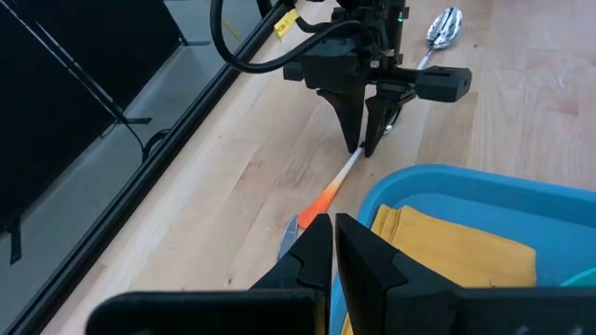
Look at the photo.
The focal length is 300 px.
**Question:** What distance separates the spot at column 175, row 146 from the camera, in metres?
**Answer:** It's 0.418 metres away.

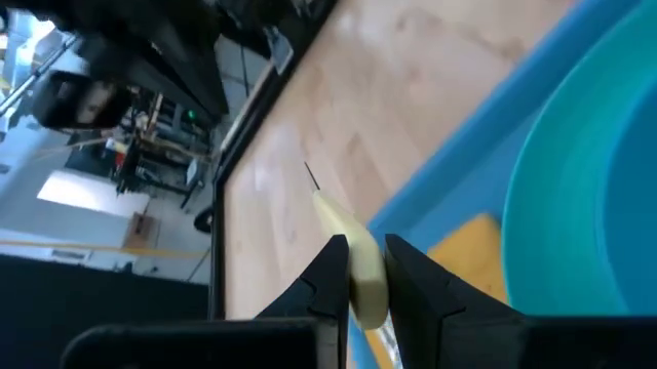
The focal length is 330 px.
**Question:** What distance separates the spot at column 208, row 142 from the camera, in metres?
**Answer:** It's 4.712 metres away.

